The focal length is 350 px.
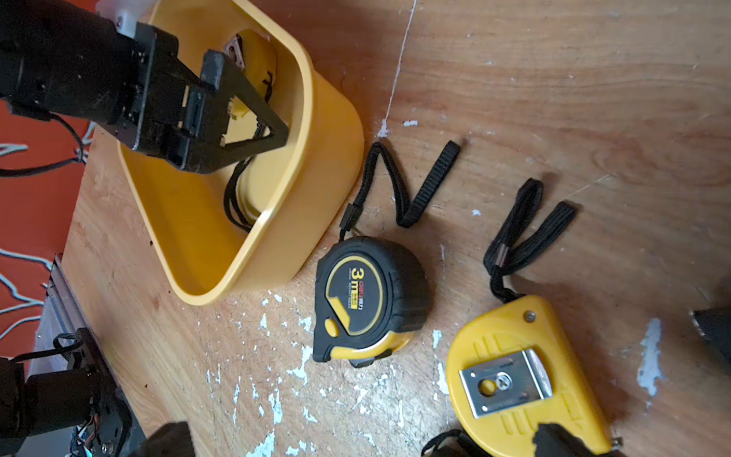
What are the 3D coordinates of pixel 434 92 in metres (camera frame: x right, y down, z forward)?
(0.041, -0.075, 0.210)

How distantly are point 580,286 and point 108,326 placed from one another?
530 mm

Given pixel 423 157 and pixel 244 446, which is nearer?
pixel 423 157

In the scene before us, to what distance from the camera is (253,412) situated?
263 millimetres

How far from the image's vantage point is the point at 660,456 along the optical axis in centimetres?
12.8

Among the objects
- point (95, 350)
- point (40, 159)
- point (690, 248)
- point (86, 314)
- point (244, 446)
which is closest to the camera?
point (690, 248)

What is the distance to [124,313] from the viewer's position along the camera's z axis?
0.42m

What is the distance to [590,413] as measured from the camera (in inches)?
5.01

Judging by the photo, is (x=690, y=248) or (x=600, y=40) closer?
(x=690, y=248)

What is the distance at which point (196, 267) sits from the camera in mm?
246

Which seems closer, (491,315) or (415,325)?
(491,315)

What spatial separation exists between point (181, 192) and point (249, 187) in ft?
0.20

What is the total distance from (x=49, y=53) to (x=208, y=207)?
13.8cm

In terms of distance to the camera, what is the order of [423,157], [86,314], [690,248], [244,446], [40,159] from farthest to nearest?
[40,159]
[86,314]
[244,446]
[423,157]
[690,248]

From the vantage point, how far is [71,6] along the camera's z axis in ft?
0.66

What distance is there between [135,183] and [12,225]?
0.49 m

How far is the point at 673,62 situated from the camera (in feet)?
0.47

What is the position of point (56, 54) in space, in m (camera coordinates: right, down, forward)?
(-0.169, -0.088, 0.196)

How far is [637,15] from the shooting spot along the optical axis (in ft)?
0.51

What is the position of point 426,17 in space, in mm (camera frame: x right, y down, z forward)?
(38, -121, 221)

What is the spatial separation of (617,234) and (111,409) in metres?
0.51

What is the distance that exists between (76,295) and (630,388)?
2.229ft

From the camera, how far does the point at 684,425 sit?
0.13m
